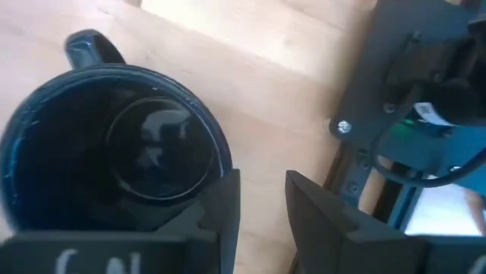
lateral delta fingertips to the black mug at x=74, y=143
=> Left by 105 millimetres.
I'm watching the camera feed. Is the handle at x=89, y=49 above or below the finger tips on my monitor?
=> Above.
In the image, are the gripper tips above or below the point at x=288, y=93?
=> Below.
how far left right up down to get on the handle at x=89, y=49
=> Left by 86 millimetres / up by 54 millimetres.
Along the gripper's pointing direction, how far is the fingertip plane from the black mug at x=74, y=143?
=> 31 millimetres.
